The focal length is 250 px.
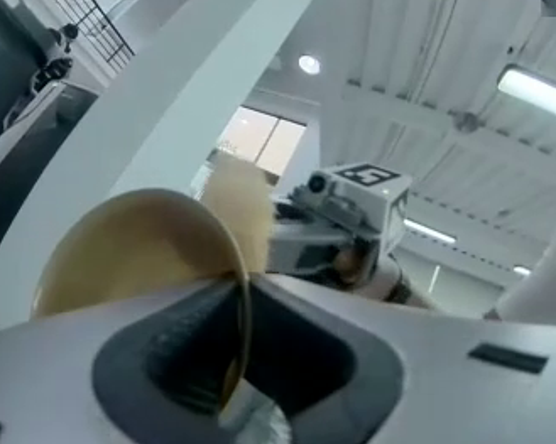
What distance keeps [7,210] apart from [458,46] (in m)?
2.444

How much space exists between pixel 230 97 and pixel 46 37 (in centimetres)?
45.5

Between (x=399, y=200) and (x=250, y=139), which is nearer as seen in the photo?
(x=399, y=200)

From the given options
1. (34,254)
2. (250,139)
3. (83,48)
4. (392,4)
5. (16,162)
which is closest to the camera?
(34,254)

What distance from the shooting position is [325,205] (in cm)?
23.3

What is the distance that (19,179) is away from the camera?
57.3 centimetres

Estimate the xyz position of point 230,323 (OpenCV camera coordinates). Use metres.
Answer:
(-0.019, 0.043, 0.107)

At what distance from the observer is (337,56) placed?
1.694 meters

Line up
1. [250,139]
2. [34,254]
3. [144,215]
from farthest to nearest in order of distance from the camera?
1. [250,139]
2. [34,254]
3. [144,215]

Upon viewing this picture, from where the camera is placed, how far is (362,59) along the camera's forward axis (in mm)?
1748

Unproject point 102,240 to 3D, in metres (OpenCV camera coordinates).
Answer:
(-0.098, 0.015, 0.128)

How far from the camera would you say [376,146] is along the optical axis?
2.858 metres

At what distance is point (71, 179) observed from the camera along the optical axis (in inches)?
15.87

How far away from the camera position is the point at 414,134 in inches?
91.68

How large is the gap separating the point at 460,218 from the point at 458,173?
1201 millimetres

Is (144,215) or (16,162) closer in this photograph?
(144,215)

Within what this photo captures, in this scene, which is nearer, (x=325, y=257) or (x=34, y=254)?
(x=325, y=257)

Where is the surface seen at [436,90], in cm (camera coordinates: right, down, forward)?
(129.9, -95.3, 170.1)

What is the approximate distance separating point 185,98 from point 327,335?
479mm

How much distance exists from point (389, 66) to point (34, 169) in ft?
7.454

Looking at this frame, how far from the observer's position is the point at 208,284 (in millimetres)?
101

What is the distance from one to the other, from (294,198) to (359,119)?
8.606 feet

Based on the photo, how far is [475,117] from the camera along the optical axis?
139.7cm
